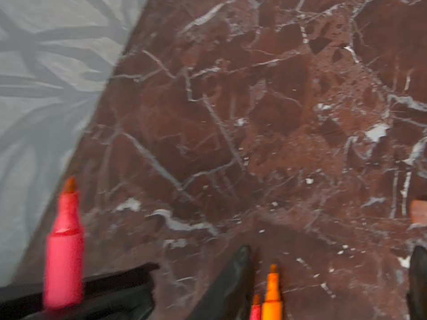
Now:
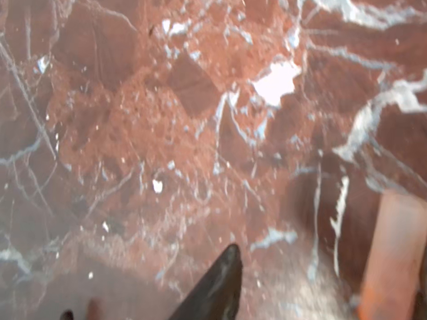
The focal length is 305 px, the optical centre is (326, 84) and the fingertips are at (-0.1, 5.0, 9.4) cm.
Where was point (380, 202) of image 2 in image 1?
[424, 181]
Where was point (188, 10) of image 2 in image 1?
[333, 99]
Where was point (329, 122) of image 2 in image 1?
[401, 148]
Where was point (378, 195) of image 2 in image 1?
[423, 179]
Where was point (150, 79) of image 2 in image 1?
[309, 130]
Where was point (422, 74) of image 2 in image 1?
out of view
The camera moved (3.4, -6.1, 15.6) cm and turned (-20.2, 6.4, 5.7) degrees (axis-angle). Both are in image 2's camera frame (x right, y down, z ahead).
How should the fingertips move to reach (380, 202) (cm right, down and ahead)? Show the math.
In image 1: (424, 181)
Lens distortion: small
With the camera's turn undone = (424, 181) rotated by (20.2, -6.4, -5.7) degrees = (387, 62)
Shift in y = 62 - 202 = -140 px
Pixels from centre = 62 - 84 = -22 px
Depth = (focal length * move down - pixels from centre * move ahead) / shift = (305 * (-6.1) - (-22) * 15.6) / (-140) = (-1860.5 - (-343.2)) / (-140) = -1517.3 / (-140) = 10.8 cm
Right of the camera ~ 1.9 cm
Down from the camera ~ 3.9 cm
From the fingertips = (right, down, depth) - fingertips = (1.9, 3.9, 10.8) - (-0.1, 5.0, 9.4) = (2.0, -1.1, 1.4) cm
Would closing now pinch that exact spot? no
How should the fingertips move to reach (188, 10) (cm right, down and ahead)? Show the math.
In image 1: (333, 99)
Lens distortion: small
With the camera's turn undone = (333, 99) rotated by (20.2, -6.4, -5.7) degrees = (294, -11)
Shift in x = 294 - 188 = 106 px
Pixels from centre = 294 - 326 = -32 px
Depth = (focal length * move right - pixels from centre * move ahead) / shift = (305 * 3.4 - (-32) * 15.6) / 106 = (1037 - (-499.2)) / 106 = 1536.2 / 106 = 14.5 cm
Right of the camera ~ -6.5 cm
Down from the camera ~ -3.3 cm
From the fingertips = (right, down, depth) - fingertips = (-6.5, -3.3, 14.5) - (-0.1, 5.0, 9.4) = (-6.4, -8.3, 5.1) cm
Would closing now pinch that exact spot? no
